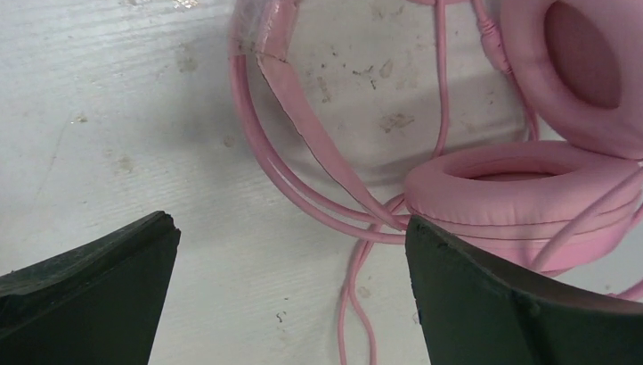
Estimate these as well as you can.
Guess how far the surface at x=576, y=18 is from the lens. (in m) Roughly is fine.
0.18
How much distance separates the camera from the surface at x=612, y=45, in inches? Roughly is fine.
6
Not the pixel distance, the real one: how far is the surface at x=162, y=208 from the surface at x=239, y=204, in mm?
45
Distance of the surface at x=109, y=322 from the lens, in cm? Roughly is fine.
10
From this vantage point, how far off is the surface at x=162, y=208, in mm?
222
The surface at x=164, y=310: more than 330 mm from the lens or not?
No
